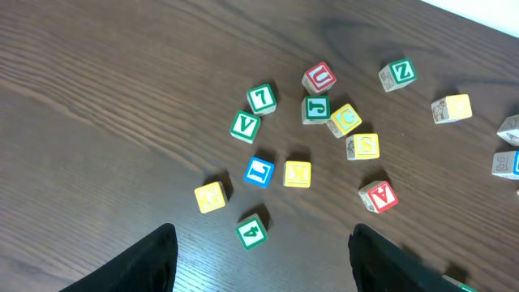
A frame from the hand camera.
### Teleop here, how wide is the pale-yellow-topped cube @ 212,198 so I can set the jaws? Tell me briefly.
0.033 metres or so.

